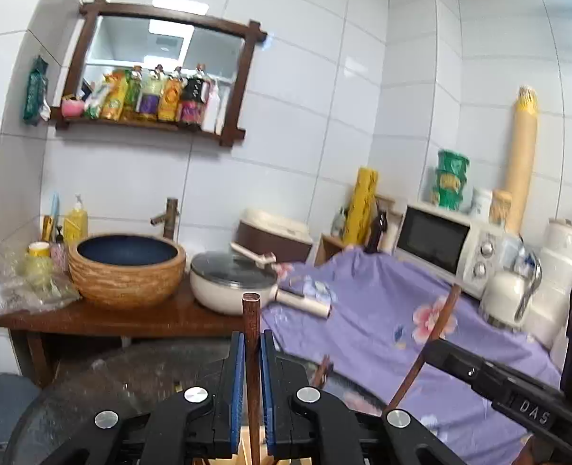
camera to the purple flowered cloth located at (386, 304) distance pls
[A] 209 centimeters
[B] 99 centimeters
B
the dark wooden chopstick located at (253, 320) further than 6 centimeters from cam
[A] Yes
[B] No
A
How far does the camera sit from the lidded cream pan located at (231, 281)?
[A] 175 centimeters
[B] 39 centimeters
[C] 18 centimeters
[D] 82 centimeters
D
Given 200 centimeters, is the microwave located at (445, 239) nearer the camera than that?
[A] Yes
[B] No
A
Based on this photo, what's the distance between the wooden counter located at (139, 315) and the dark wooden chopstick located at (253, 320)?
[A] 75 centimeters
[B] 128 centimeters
A
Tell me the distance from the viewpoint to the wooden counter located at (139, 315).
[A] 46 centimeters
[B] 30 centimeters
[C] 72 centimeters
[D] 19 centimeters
C
